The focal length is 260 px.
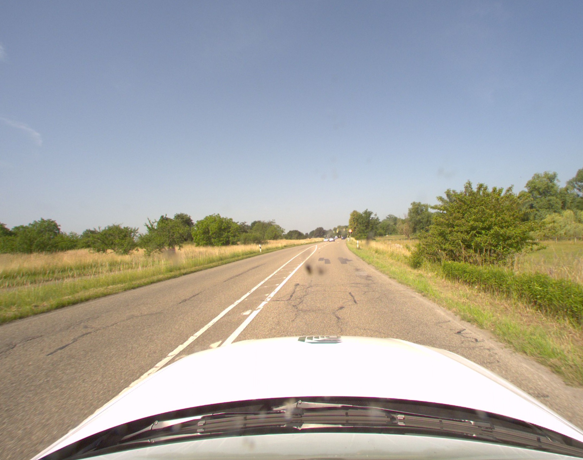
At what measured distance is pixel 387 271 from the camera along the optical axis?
10.6m

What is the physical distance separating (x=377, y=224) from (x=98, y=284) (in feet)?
144

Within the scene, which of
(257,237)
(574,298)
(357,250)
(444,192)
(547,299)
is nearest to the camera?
(574,298)

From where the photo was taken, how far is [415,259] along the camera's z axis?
11.8 metres

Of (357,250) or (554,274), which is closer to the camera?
(554,274)

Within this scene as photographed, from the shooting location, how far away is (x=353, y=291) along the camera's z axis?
720cm

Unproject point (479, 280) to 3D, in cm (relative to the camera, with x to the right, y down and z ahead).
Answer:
(540, 144, 704)

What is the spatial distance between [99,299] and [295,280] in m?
5.64

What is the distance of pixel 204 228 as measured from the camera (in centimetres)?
5479

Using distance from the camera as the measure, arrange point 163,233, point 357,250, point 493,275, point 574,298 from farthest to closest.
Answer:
1. point 163,233
2. point 357,250
3. point 493,275
4. point 574,298

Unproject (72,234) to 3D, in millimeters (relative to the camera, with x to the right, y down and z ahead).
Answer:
(-62265, 1340, 82095)

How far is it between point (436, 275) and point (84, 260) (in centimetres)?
2007

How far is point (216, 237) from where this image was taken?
56346 mm

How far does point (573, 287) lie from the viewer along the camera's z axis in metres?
4.31

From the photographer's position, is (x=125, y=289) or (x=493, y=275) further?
(x=125, y=289)

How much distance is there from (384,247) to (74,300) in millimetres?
20675

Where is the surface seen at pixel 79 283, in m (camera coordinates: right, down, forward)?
(-7.27, 1.84, 9.84)

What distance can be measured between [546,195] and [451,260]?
91149 mm

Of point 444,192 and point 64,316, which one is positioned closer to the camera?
point 64,316

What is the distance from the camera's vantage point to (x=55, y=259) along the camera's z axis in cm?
1705

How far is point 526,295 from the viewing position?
5.53 m

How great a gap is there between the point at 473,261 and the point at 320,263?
8.11 m

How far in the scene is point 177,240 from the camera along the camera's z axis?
30486mm
